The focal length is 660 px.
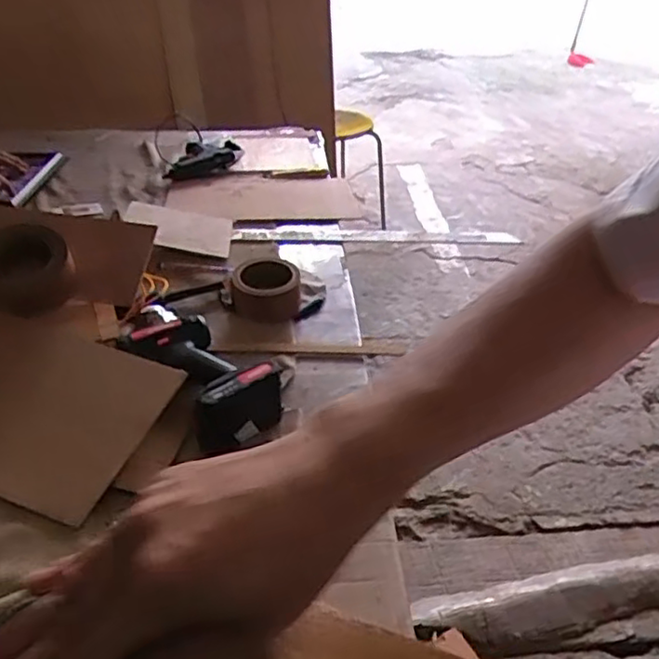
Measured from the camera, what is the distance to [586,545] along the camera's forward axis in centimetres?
158.6

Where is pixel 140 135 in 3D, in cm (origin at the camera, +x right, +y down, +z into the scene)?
(-45.6, -47.0, 159.9)

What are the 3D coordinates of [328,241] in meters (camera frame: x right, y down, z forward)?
(-0.002, -0.153, 1.144)

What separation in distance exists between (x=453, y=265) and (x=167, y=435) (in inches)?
83.24

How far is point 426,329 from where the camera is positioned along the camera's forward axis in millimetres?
2313

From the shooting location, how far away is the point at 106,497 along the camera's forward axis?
665 millimetres

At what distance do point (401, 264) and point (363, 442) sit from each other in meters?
2.488

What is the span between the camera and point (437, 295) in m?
2.503

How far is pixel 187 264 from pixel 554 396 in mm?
804

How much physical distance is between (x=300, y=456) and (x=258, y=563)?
0.151 feet

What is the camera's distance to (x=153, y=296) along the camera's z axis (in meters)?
0.935

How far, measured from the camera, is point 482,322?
1.078 feet

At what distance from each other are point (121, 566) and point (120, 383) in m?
0.557

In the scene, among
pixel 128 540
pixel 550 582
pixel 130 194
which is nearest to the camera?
pixel 128 540

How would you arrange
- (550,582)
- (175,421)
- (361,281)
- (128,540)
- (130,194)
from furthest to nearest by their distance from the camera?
(361,281)
(550,582)
(130,194)
(175,421)
(128,540)

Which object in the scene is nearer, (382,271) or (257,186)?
(257,186)

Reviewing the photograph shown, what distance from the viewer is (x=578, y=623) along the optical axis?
4.535 ft

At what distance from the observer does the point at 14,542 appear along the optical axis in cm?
61.3

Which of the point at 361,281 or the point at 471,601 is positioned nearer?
the point at 471,601

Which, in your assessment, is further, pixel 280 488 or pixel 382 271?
pixel 382 271

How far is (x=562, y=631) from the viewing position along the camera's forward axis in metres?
1.365

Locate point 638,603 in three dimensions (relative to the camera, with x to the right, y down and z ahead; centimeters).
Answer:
(66.3, 58.9, 142.4)

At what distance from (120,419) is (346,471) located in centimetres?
55.6
